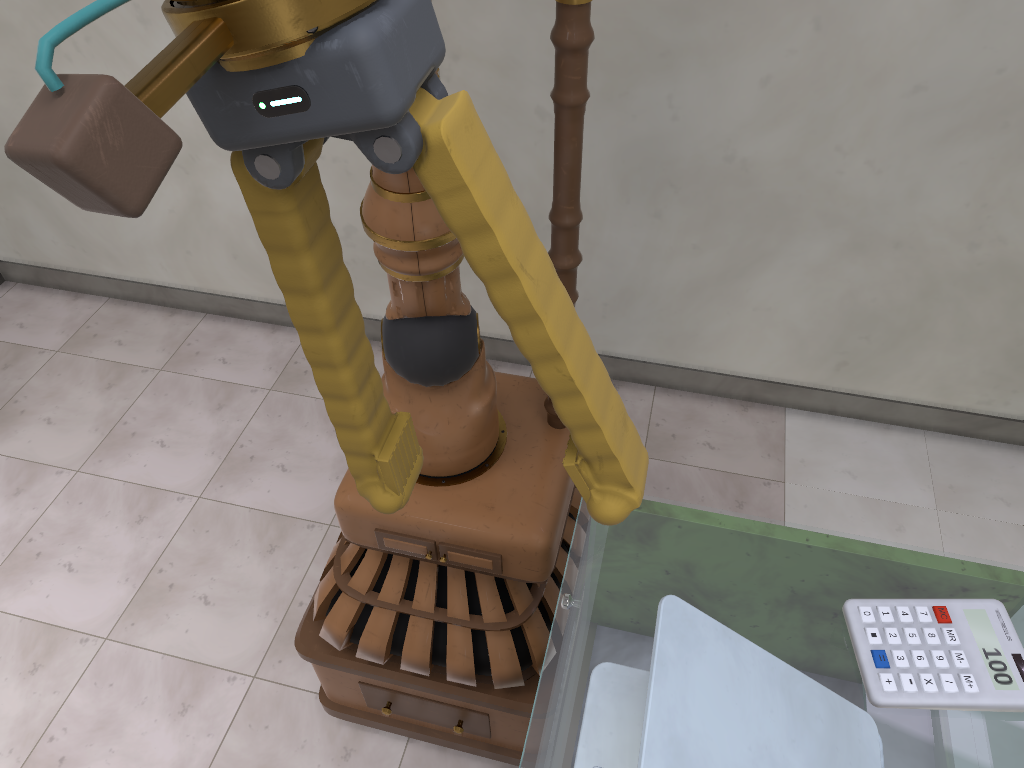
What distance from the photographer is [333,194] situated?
7.020ft

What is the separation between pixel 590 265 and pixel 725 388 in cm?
57.1

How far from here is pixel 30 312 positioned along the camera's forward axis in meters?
2.647

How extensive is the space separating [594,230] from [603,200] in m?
0.095

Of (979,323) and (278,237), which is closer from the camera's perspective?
(278,237)

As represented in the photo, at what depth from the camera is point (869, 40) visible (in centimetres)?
153.1

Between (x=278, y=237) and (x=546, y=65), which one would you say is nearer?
(x=278, y=237)

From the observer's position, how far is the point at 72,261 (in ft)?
8.607

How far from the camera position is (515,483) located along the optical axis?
1.205 meters

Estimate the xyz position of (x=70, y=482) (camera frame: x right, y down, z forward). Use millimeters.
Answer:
(-1232, 275, 2119)

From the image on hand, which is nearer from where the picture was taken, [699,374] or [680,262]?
[680,262]

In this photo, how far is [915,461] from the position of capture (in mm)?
2114

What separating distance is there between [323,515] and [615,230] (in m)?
1.081

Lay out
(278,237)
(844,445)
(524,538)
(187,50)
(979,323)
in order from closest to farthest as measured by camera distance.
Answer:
(187,50)
(278,237)
(524,538)
(979,323)
(844,445)

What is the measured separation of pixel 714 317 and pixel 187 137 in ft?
5.107

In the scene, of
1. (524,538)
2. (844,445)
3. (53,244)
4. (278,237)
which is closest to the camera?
(278,237)

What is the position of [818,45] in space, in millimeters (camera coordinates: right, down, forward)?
(630, -696, 1561)

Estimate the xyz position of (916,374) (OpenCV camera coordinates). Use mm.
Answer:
(1106, -26, 2076)

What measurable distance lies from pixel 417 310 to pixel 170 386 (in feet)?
5.420

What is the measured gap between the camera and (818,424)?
2216 millimetres

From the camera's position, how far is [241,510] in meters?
2.041

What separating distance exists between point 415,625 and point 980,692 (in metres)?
0.897

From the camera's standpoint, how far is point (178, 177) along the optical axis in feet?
7.342
